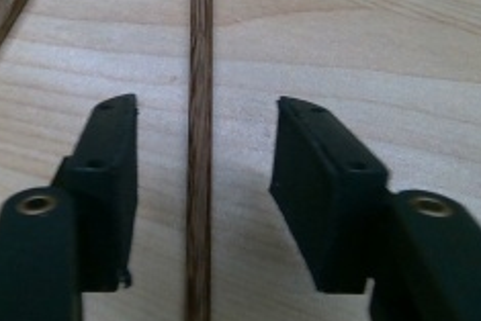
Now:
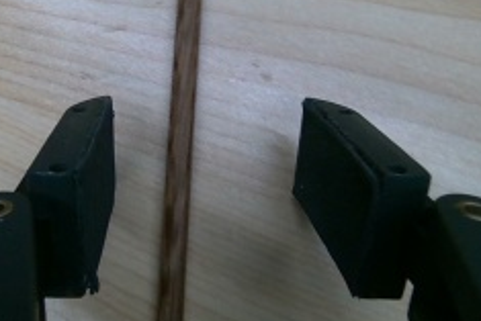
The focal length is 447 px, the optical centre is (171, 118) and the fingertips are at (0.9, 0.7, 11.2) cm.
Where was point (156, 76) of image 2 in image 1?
[173, 150]
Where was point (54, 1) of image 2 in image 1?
[75, 81]
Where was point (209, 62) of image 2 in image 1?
[223, 134]
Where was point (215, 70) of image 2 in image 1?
[229, 142]
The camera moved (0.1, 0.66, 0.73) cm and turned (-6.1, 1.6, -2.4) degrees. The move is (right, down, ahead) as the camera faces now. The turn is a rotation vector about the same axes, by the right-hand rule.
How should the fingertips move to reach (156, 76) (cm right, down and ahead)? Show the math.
In image 1: (173, 150)
Lens distortion: small
With the camera's turn undone = (173, 150) rotated by (6.1, -1.6, 2.4) degrees = (160, 102)
Disparity in y = 102 - 76 = 26 px
Pixels from centre = 102 - 118 = -16 px
Depth = (focal length * move down - pixels from centre * move ahead) / disparity = (447 * 0.66 - (-16) * 0.73) / 26 = (295.02 - (-11.68)) / 26 = 306.7 / 26 = 11.8 cm
Right of the camera = (x - centre x) * depth / focal length = (156 - 171) * 11.8 / 447 = -0.4 cm
Down from the camera = (y - centre y) * depth / focal length = (76 - 118) * 11.8 / 447 = -1.1 cm
From the fingertips = (right, down, depth) - fingertips = (-0.4, -1.1, 11.8) - (0.9, 0.7, 11.2) = (-1.3, -1.8, 0.6) cm
If I closed now, would that point be between the fingertips? maybe
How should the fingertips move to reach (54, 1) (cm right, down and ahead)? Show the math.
In image 1: (75, 81)
Lens distortion: small
With the camera's turn undone = (75, 81) rotated by (6.1, -1.6, 2.4) degrees = (63, 28)
Disparity in y = 28 - 1 = 27 px
Pixels from centre = 28 - 118 = -90 px
Depth = (focal length * move down - pixels from centre * move ahead) / disparity = (447 * 0.66 - (-90) * 0.73) / 27 = (295.02 - (-65.7)) / 27 = 360.72 / 27 = 13.4 cm
Right of the camera = (x - centre x) * depth / focal length = (54 - 171) * 13.4 / 447 = -3.5 cm
Down from the camera = (y - centre y) * depth / focal length = (1 - 118) * 13.4 / 447 = -3.5 cm
From the fingertips = (right, down, depth) - fingertips = (-3.5, -3.5, 13.4) - (0.9, 0.7, 11.2) = (-4.4, -4.2, 2.2) cm
If I closed now, would that point be between the fingertips? no
